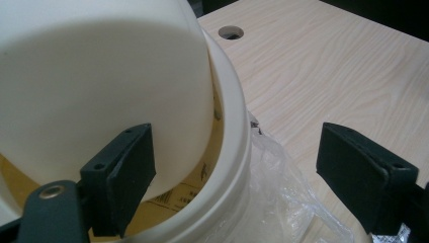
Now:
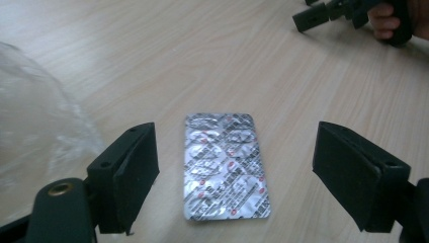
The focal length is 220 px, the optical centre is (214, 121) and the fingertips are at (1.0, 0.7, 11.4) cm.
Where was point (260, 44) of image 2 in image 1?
[402, 114]
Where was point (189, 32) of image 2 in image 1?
[336, 98]
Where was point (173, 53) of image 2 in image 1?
[328, 119]
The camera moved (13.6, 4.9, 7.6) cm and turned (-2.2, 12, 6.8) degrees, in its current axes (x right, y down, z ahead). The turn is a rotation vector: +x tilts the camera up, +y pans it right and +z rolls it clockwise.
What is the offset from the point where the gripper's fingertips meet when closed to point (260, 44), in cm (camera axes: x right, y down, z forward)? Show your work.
In image 1: (402, 114)
Lens distortion: small
Corrected for the turn = (402, 114) rotated by (2.2, -12, -6.8) degrees = (332, 90)
Parallax in x = 332 - 260 = 72 px
Pixels from centre = 332 - 214 = 118 px
Depth = (focal length * move right - pixels from centre * move ahead) / parallax = (220 * 13.6 - 118 * 7.6) / 72 = (2992 - 896.8) / 72 = 2095.2 / 72 = 29.1 cm
Right of the camera ≈ 6.1 cm
Down from the camera ≈ -10.3 cm
From the fingertips = (right, down, depth) - fingertips = (6.1, -10.3, 29.1) - (1.0, 0.7, 11.4) = (5.1, -11.0, 17.7) cm
Between the fingers? no
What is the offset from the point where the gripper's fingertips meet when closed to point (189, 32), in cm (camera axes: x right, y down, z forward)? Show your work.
In image 1: (336, 98)
Lens distortion: small
Corrected for the turn = (336, 98) rotated by (2.2, -12, -6.8) degrees = (278, 81)
Parallax in x = 278 - 189 = 89 px
Pixels from centre = 278 - 214 = 64 px
Depth = (focal length * move right - pixels from centre * move ahead) / parallax = (220 * 13.6 - 64 * 7.6) / 89 = (2992 - 486.4) / 89 = 2505.6 / 89 = 28.2 cm
Right of the camera = (x - centre x) * depth / focal length = (189 - 214) * 28.2 / 220 = -3.2 cm
Down from the camera = (y - centre y) * depth / focal length = (32 - 121) * 28.2 / 220 = -11.4 cm
From the fingertips = (right, down, depth) - fingertips = (-3.2, -11.4, 28.2) - (1.0, 0.7, 11.4) = (-4.2, -12.1, 16.8) cm
Between the fingers? no
